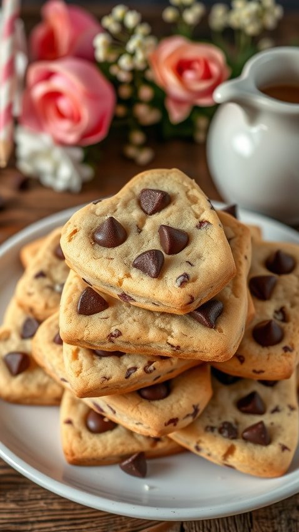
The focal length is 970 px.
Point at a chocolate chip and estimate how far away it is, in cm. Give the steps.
Position in the image: (110, 233)
Edge pixels: (93, 238), (125, 230)
Size in pixels = sqrt((125 - 93)^2 + (238 - 230)^2) = 33 px
True size: about 1.3 cm
Depth = focal length * true size / size in pixels = 970 * 1.3 / 33 = 38.2 cm
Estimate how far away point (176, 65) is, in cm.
53.3
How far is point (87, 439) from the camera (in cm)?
41.9
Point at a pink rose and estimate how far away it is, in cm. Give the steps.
Position in the image: (68, 101)
Edge pixels: (27, 80), (109, 122)
Size in pixels = sqrt((109 - 27)^2 + (122 - 80)^2) = 92 px
True size: about 5.2 cm
Depth = focal length * true size / size in pixels = 970 * 5.2 / 92 = 54.8 cm
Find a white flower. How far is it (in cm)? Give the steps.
Position in the image: (50, 161)
Edge pixels: (15, 141), (89, 180)
Size in pixels = sqrt((89 - 15)^2 + (180 - 141)^2) = 84 px
True size: about 4.8 cm
Depth = focal length * true size / size in pixels = 970 * 4.8 / 84 = 55.4 cm
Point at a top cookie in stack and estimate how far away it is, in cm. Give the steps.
Position in the image: (152, 244)
Edge pixels: (63, 231), (232, 255)
Size in pixels = sqrt((232 - 63)^2 + (255 - 231)^2) = 171 px
True size: about 6.9 cm
Depth = focal length * true size / size in pixels = 970 * 6.9 / 171 = 39.1 cm
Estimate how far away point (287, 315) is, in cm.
42.9
